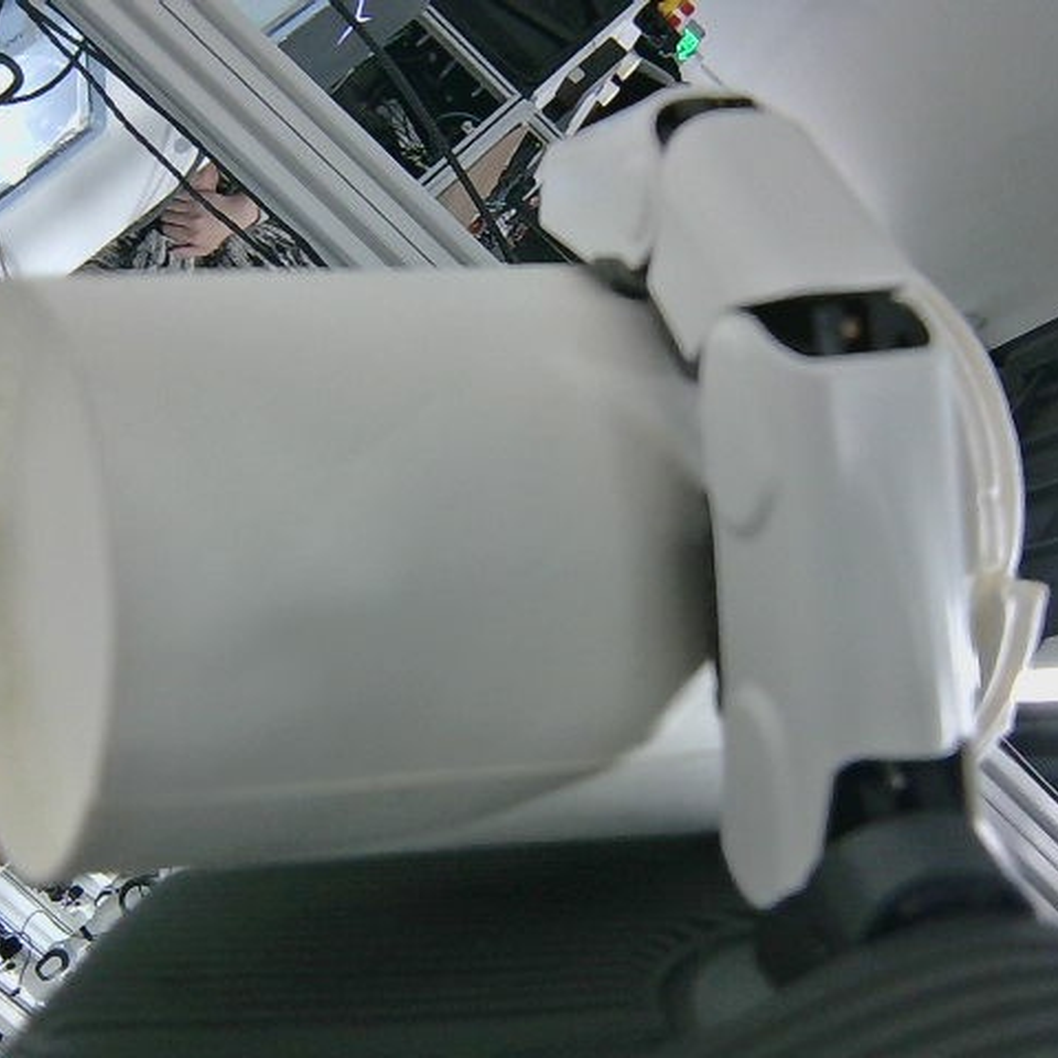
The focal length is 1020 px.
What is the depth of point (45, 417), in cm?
9.6
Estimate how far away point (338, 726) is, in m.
0.089
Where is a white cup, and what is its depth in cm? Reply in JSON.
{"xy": [331, 556], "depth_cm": 8.7}
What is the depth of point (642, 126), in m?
0.104
